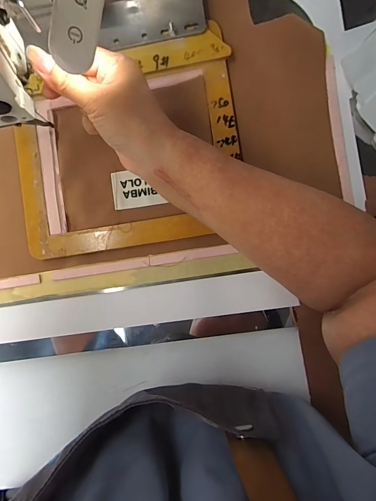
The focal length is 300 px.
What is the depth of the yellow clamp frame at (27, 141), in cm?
32.1
